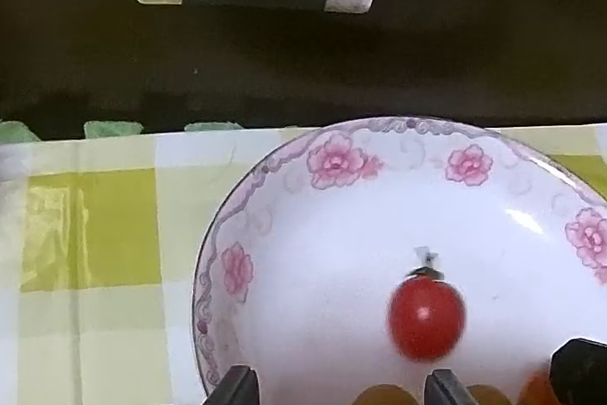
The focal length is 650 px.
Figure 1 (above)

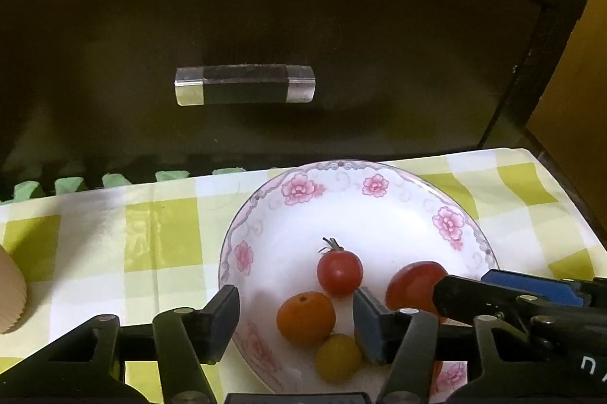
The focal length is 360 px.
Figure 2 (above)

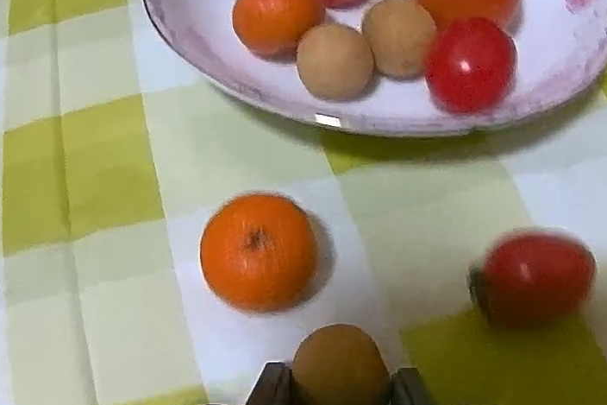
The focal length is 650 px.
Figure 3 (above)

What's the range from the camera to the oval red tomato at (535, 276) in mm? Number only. 171
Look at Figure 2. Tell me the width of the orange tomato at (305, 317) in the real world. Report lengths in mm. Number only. 33
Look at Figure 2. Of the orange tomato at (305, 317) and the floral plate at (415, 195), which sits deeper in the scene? floral plate
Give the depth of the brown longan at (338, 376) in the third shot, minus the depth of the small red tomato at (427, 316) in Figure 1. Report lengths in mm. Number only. -81
